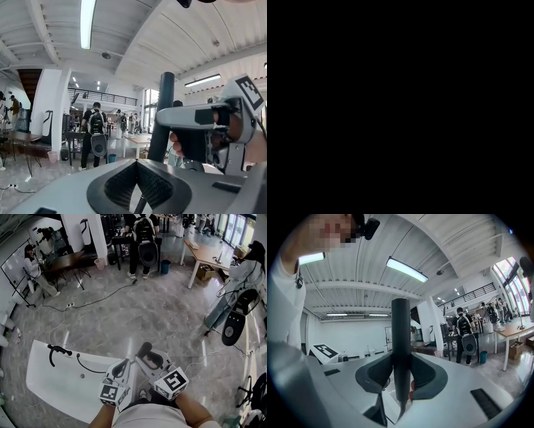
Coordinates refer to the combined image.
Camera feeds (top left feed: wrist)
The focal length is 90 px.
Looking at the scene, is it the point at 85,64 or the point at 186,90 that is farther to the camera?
the point at 186,90

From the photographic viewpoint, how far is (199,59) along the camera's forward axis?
5.607 ft

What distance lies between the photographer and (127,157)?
242.4 cm

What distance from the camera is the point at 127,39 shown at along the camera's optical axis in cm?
153.5

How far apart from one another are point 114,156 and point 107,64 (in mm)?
2533

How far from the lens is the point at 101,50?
1.852m

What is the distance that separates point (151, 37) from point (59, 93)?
2.479 metres

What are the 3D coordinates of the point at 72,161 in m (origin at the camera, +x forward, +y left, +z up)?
(1.706, 1.616, -1.372)

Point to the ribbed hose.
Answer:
(139, 209)

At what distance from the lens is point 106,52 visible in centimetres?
169.0

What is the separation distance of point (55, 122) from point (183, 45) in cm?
341.7

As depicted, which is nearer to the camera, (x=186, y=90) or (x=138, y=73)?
(x=138, y=73)

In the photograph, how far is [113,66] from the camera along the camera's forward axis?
248.9 centimetres

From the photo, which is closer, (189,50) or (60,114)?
(189,50)

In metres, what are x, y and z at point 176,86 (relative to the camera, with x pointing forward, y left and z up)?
(3.311, -1.747, 0.857)

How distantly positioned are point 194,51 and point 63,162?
4.063 meters

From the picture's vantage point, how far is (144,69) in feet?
8.417

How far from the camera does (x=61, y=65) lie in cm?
200.0
